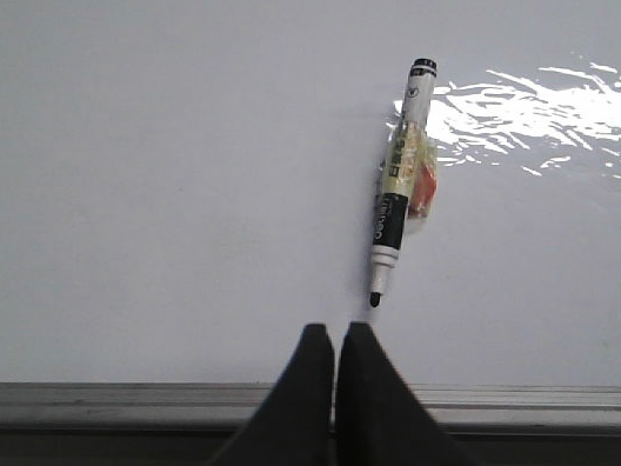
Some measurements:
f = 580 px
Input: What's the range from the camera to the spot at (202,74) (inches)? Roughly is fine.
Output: 14
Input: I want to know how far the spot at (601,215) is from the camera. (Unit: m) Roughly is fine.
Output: 0.31
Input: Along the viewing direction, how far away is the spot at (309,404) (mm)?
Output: 84
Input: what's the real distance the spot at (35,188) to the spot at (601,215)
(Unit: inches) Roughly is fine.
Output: 12
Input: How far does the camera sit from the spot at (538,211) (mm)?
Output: 308
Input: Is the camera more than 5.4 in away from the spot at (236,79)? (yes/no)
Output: Yes.
